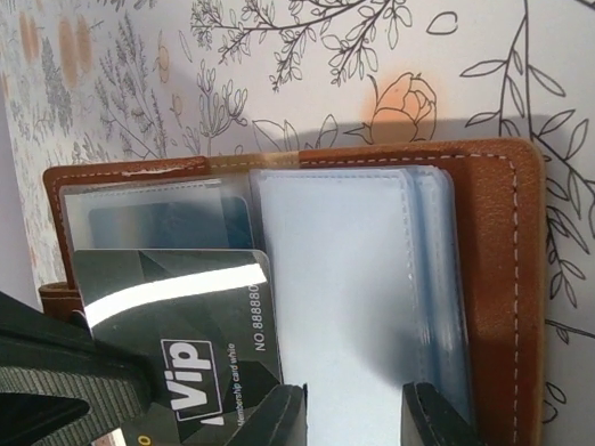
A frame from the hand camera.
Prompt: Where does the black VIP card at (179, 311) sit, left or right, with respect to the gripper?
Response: left

